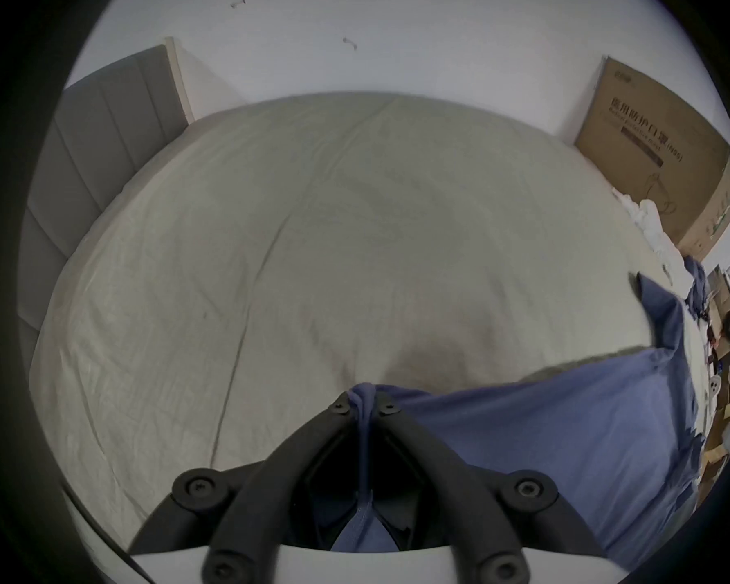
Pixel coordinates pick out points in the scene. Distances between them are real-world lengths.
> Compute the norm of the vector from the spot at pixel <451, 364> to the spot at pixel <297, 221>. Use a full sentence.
The distance separating the spot at pixel <451, 364> and the spot at pixel <297, 221> is roughly 17.7cm.
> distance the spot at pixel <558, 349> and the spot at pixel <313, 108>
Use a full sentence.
Taking depth into account, the spot at pixel <558, 349> and the spot at pixel <313, 108> are 61.8cm apart.
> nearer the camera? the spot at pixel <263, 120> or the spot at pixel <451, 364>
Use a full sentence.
Comparing the spot at pixel <263, 120> with the spot at pixel <451, 364>, the nearer to the camera is the spot at pixel <451, 364>.
